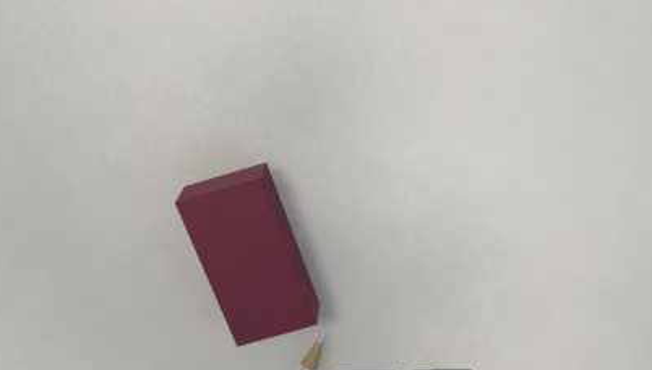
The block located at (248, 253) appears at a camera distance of 11.3 inches.
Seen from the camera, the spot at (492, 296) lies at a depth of 12.1 inches.
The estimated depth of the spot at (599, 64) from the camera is 10.9 inches.
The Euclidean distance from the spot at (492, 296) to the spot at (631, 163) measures 2.7 inches.
